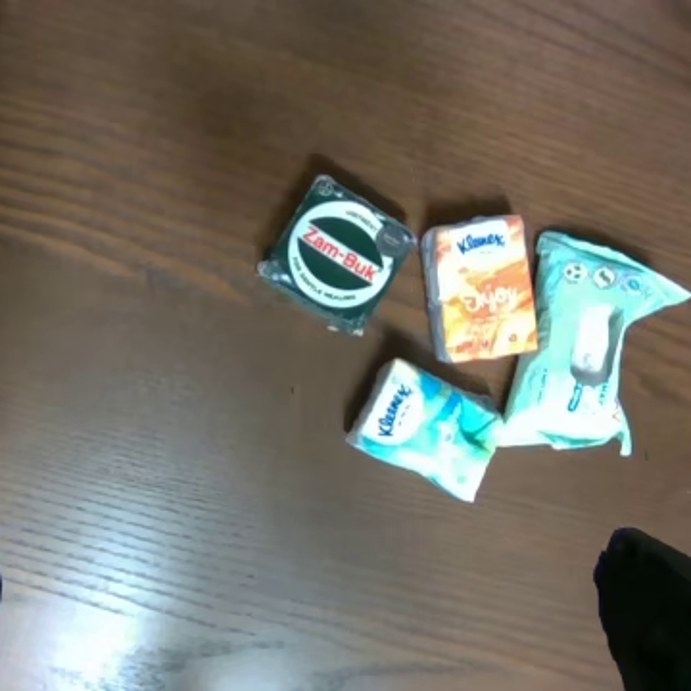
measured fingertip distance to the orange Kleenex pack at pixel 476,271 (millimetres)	263
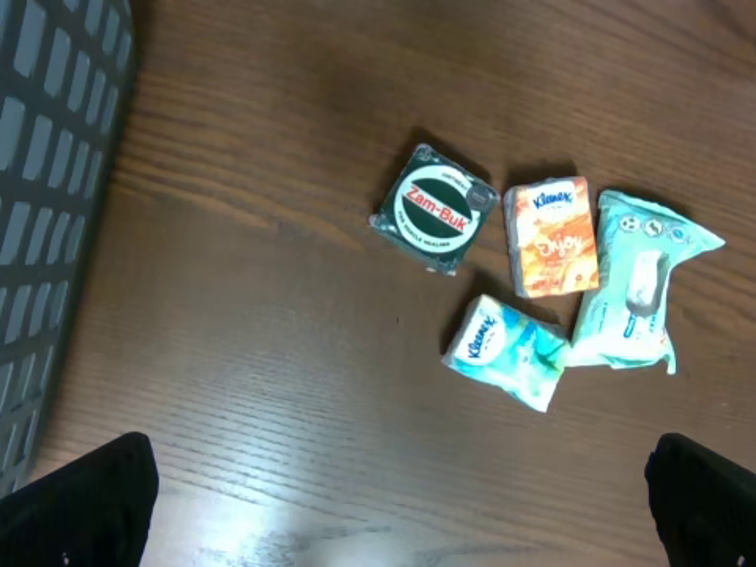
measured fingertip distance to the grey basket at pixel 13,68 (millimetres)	195
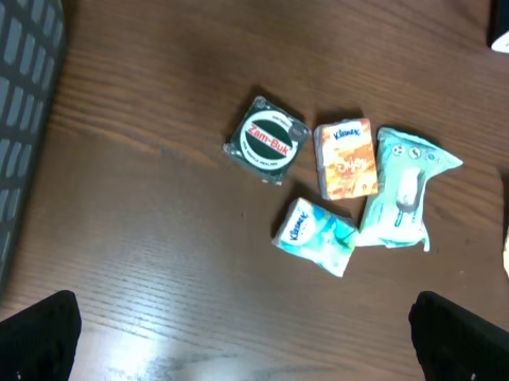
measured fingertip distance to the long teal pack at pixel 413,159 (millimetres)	300
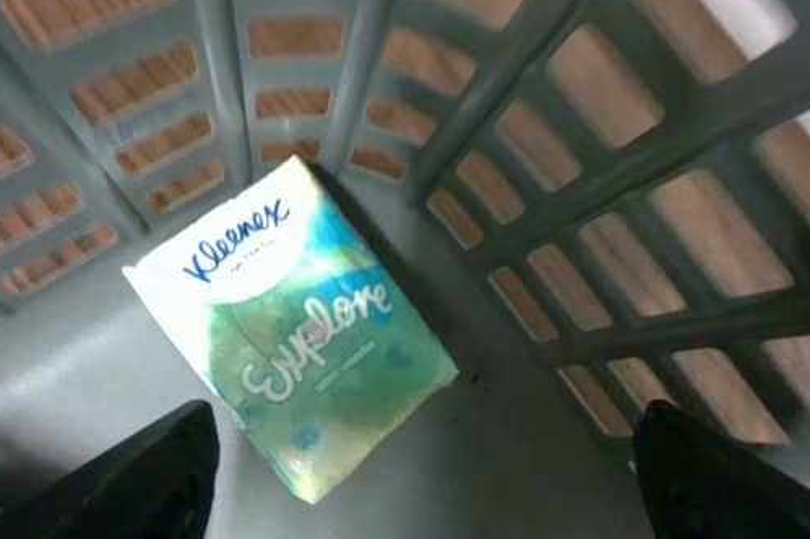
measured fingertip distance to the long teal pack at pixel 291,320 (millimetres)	54
